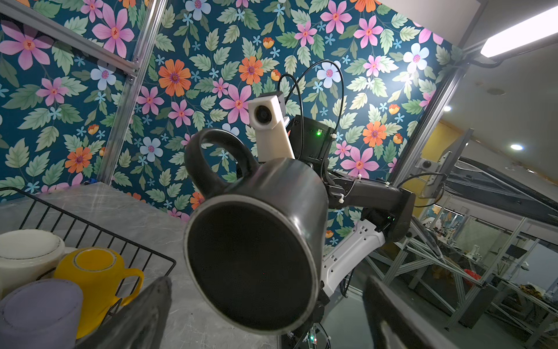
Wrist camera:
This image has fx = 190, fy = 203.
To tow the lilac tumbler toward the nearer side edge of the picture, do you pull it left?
yes

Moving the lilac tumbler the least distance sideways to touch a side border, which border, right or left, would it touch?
left

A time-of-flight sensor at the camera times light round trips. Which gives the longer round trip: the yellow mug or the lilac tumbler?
the yellow mug

